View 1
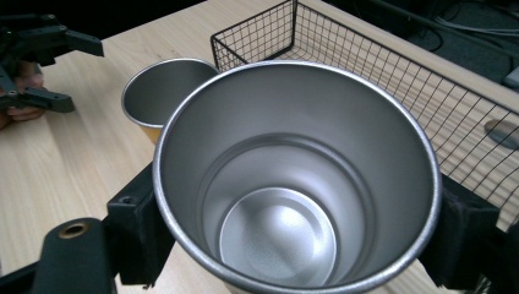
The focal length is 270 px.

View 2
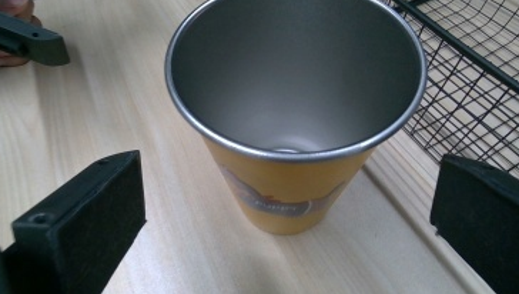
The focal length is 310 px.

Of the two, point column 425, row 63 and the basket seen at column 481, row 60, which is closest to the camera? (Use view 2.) point column 425, row 63
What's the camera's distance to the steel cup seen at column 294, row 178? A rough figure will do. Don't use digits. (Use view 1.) twelve centimetres
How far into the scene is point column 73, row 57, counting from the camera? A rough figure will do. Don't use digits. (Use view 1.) forty-five centimetres
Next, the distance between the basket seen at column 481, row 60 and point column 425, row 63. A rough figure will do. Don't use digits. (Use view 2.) seven centimetres
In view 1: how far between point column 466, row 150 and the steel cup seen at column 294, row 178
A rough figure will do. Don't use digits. twenty-nine centimetres
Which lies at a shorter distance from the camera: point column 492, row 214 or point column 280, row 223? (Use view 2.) point column 492, row 214
